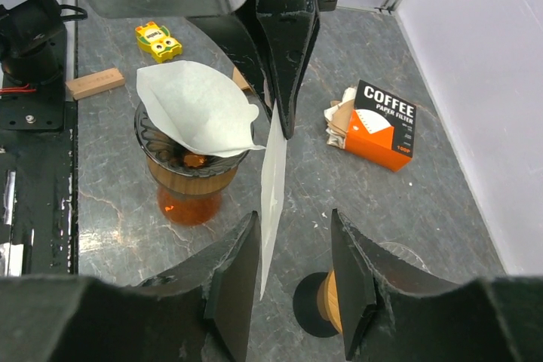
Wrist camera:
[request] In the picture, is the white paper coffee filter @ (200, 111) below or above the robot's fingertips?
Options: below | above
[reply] above
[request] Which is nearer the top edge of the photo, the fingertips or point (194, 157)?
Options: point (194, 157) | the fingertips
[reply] point (194, 157)
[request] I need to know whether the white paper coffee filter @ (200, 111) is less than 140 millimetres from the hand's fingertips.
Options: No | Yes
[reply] No
